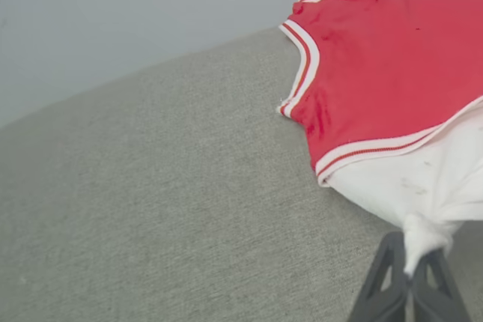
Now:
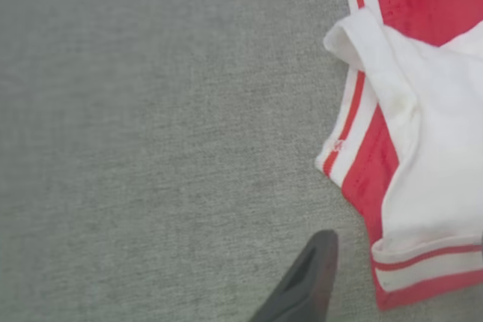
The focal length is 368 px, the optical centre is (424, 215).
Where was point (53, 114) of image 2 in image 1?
[118, 258]
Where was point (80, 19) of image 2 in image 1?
[134, 182]
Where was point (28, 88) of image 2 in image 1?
[95, 242]
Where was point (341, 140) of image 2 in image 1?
moved
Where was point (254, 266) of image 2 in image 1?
out of view
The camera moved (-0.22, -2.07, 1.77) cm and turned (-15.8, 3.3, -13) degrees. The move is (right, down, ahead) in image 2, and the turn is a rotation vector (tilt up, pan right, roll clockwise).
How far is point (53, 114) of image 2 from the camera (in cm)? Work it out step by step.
In image 1: (118, 258)
Lens distortion: too large to triangulate
Depth by eye ≈ 15.6 cm
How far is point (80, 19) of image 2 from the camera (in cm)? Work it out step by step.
In image 1: (134, 182)
Lens distortion: too large to triangulate
Depth by eye ≈ 17.7 cm
